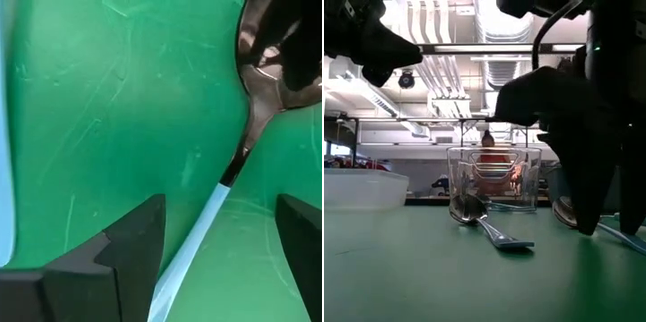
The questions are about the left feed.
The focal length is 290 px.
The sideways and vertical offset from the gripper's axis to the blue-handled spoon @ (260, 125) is 0.9cm right and 3.3cm up.
